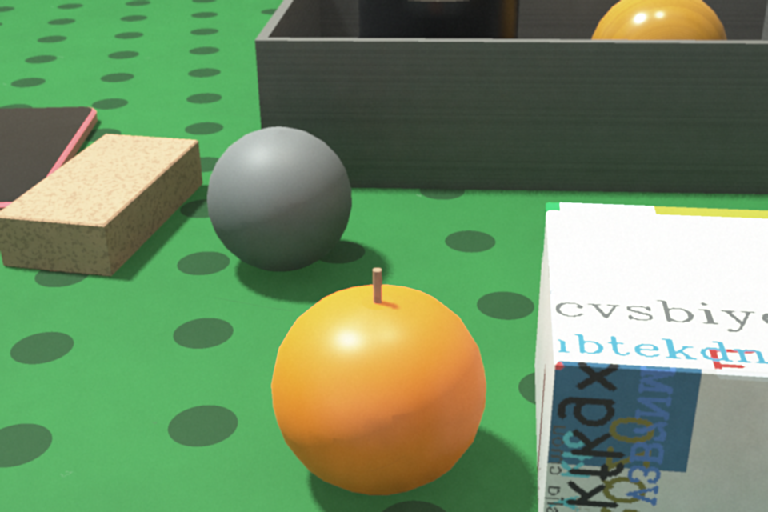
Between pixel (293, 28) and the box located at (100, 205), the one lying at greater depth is pixel (293, 28).
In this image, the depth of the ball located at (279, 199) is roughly thirty-eight centimetres.
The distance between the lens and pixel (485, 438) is thirty-two centimetres.
